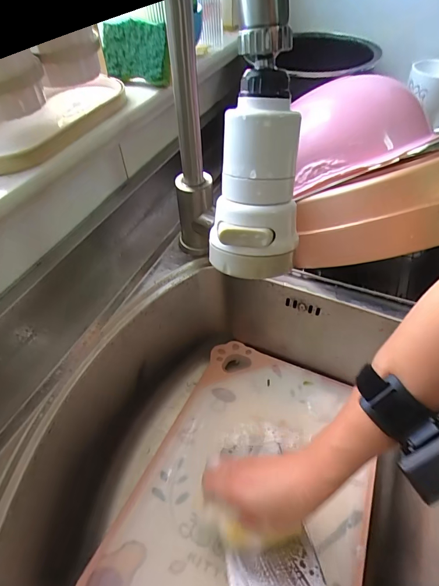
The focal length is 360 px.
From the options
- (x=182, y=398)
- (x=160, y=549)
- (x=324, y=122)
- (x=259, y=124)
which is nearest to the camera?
(x=259, y=124)

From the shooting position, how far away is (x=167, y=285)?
1.501ft

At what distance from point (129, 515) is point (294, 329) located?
0.300 metres

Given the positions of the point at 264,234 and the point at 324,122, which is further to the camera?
the point at 324,122

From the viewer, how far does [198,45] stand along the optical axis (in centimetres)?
54.6

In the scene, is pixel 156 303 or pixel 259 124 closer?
pixel 259 124

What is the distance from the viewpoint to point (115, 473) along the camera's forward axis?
469 mm

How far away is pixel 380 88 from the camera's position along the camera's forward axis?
44.1 cm

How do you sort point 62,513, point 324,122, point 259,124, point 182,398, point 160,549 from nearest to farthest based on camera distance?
point 259,124
point 160,549
point 62,513
point 324,122
point 182,398

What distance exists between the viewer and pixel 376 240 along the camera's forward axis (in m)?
0.389

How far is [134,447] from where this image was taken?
0.493m

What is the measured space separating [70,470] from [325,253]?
1.304ft

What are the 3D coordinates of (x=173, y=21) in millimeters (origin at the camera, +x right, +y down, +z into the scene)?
(-38, -226, 297)

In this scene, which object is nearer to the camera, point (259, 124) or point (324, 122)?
point (259, 124)

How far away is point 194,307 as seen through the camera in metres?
0.507

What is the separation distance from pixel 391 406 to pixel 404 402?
0.010m

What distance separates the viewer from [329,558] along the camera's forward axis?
367mm

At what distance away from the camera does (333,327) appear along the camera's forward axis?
0.461 m

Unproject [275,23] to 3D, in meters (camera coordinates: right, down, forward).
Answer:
(0.025, -0.119, 0.157)

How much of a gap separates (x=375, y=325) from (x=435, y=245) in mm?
111

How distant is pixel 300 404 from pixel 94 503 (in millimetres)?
292

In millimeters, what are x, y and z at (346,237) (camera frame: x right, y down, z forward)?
(145, -63, 407)

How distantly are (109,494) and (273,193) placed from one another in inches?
17.41
